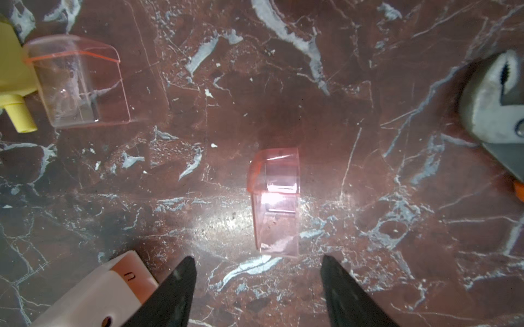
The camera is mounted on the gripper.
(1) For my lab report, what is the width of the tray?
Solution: approximately 4.3 centimeters
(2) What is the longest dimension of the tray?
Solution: approximately 9.9 centimeters
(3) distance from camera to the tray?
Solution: approximately 16.6 centimeters
